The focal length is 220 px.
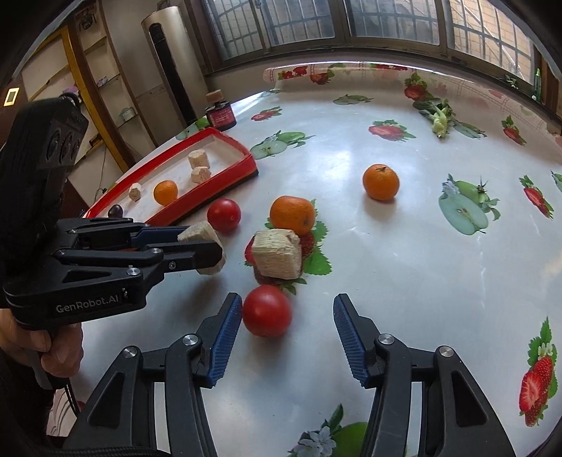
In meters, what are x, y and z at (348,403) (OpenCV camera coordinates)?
(0.036, 0.094, 0.097)

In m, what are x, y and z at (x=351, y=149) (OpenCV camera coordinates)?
(0.084, -0.120, 0.254)

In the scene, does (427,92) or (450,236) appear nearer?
(450,236)

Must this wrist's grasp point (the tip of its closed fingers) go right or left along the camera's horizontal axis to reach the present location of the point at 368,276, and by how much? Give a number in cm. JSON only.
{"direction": "right", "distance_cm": 5.7}

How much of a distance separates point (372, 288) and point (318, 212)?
0.087 m

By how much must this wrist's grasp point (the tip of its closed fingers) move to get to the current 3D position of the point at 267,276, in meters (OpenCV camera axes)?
(-0.016, -0.010, 0.035)

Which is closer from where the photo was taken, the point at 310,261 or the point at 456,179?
the point at 310,261

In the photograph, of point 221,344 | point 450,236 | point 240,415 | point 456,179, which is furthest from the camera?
point 456,179

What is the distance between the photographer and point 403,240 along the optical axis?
0.517 ft

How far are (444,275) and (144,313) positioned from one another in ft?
0.842

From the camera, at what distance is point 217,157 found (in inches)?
12.31

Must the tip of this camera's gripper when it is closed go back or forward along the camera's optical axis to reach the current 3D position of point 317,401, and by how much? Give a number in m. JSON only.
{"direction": "back", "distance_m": 0.028}

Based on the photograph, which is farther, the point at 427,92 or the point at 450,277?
the point at 427,92

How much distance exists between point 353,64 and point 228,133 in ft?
1.098

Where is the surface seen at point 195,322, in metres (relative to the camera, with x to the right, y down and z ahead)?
(-0.071, 0.062, 0.150)

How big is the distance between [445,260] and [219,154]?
33.4 centimetres

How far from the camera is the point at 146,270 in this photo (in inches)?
3.71

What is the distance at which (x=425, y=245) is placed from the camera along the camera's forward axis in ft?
0.491

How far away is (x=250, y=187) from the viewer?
0.795ft

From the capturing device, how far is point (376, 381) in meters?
0.061

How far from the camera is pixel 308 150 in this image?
0.270m

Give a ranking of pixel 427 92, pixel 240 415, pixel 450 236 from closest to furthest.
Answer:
pixel 240 415, pixel 450 236, pixel 427 92

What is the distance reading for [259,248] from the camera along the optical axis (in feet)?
0.468

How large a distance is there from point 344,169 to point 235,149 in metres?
0.158

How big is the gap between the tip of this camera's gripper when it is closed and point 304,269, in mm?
37

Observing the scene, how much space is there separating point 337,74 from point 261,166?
1.351 ft

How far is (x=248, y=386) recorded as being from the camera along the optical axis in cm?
11.4
